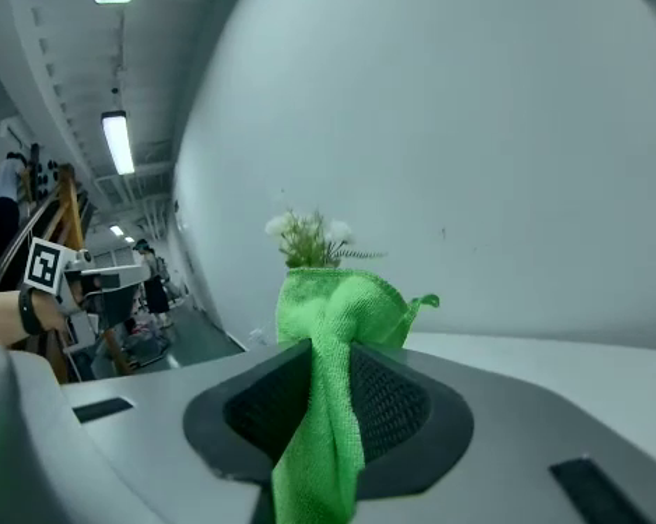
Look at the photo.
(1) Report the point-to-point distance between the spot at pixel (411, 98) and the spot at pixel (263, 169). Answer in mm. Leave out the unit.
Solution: 571
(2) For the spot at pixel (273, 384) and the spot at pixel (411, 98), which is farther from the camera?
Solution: spot at pixel (411, 98)
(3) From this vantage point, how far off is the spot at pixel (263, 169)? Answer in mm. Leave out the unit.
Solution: 714
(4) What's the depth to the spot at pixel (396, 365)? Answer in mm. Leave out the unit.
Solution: 80
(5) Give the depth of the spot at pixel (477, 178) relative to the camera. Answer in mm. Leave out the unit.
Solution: 285
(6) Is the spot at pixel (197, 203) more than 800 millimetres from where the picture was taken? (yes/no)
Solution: yes
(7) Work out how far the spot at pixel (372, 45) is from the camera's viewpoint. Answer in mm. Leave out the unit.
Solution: 298
